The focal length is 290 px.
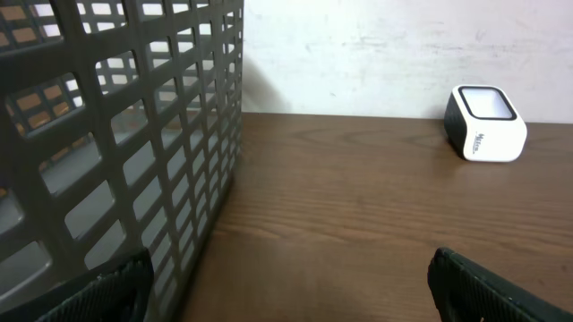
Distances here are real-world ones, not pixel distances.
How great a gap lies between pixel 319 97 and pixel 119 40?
492mm

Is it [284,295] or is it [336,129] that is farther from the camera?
[336,129]

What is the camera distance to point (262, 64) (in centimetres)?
56.0

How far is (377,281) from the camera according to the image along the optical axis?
0.278m

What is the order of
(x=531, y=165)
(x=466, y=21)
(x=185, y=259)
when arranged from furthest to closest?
(x=466, y=21) > (x=531, y=165) > (x=185, y=259)

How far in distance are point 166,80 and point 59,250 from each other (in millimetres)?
100

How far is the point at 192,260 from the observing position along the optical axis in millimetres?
271

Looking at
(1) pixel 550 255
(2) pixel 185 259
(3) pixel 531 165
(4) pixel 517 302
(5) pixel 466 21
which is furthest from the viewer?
(5) pixel 466 21

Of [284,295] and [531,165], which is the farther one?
[531,165]

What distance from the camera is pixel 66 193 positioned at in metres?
0.102

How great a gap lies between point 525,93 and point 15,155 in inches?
28.69

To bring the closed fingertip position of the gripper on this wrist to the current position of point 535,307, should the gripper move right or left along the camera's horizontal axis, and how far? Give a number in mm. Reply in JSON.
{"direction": "right", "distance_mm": 52}

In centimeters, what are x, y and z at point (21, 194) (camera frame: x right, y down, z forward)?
(-8.0, 1.0, 8.6)

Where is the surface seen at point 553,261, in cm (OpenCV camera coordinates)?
(27.0, 10.2, 29.3)

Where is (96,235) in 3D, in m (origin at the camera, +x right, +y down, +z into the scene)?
(-0.080, 0.031, 0.120)

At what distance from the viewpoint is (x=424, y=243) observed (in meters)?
0.315

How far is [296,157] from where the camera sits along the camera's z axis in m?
0.466

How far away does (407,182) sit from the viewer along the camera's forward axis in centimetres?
41.0

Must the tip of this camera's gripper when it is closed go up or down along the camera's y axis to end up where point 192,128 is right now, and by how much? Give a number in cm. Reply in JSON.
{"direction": "up", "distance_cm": 5.8}

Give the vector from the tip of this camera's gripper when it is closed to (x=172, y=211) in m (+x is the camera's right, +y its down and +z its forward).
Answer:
(-0.079, 0.000, 0.104)

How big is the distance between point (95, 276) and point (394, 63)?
0.571 m

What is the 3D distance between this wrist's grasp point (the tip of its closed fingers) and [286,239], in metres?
0.234

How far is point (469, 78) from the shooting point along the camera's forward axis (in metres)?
0.546

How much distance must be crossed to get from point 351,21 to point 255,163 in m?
0.302

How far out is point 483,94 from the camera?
1.542 ft

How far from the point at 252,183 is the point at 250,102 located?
24.9 cm
